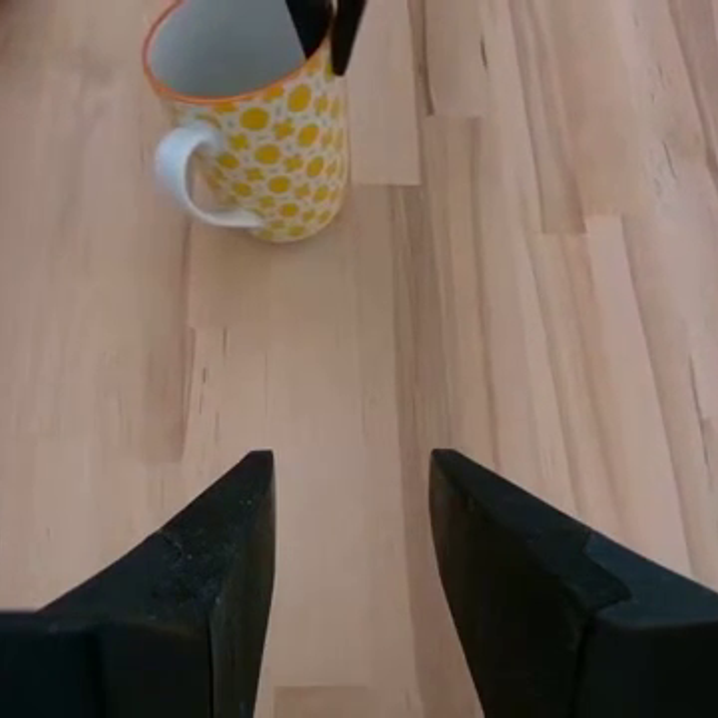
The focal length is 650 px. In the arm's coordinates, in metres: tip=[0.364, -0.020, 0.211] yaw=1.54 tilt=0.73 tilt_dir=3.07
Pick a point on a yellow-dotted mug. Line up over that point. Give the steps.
Yellow-dotted mug: pixel (256, 98)
Going straight down, the gripper lands at: (304, 567)
Offset right in the picture ≈ -0.025 m
Offset up in the picture ≈ 0.173 m
Picture right, in the arm's axes = (cos(yaw), sin(yaw)) = (cos(1.54), sin(1.54)) = (0.031, 1.000)
Picture up, in the arm's axes = (-sin(yaw), cos(yaw)) = (-1.000, 0.031)
Move = offset right × picture right + offset up × picture up = -0.025 × (0.031, 1.000) + 0.173 × (-1.000, 0.031) = (-0.174, -0.020) m
New position = tip + move = (0.364, -0.020) + (-0.174, -0.020) = (0.190, -0.040) m
Distance to move = √((-0.174)² + (-0.020)²) = 0.175 m
Lined up before the move (within 0.02 m)? 0.175 ≥ 0.02, so no
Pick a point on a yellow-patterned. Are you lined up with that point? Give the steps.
Yellow-patterned: pixel (274, 172)
Going straight down, the gripper lands at: (304, 567)
Offset right in the picture ≈ -0.018 m
Offset up in the picture ≈ 0.172 m
Picture right, in the arm's axes = (cos(yaw), sin(yaw)) = (cos(1.54), sin(1.54)) = (0.031, 1.000)
Picture up, in the arm's axes = (-sin(yaw), cos(yaw)) = (-1.000, 0.031)
Move = offset right × picture right + offset up × picture up = -0.018 × (0.031, 1.000) + 0.172 × (-1.000, 0.031) = (-0.173, -0.013) m
New position = tip + move = (0.364, -0.020) + (-0.173, -0.013) = (0.191, -0.033) m
Distance to move = √((-0.173)² + (-0.013)²) = 0.173 m
Lined up (within 0.02 m)? 0.173 ≥ 0.02, so no
